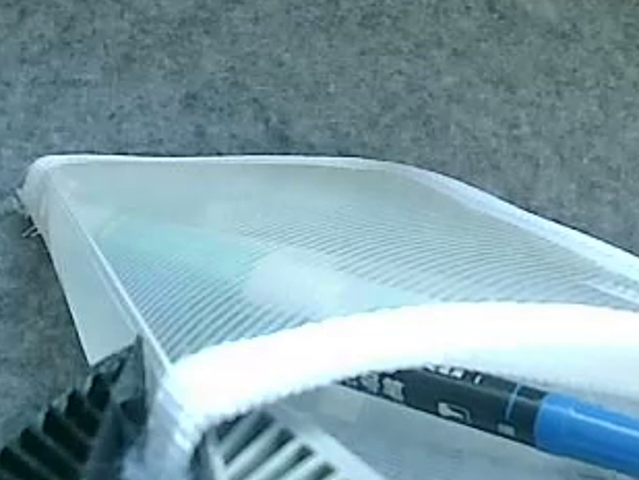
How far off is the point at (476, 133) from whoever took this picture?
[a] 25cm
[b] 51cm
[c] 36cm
[c] 36cm
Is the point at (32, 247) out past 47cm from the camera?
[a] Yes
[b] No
[b] No
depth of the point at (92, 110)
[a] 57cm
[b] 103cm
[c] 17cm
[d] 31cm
[d] 31cm
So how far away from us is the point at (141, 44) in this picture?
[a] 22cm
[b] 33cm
[b] 33cm
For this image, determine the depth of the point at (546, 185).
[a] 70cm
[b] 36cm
[b] 36cm
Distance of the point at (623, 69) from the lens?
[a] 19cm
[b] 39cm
[b] 39cm
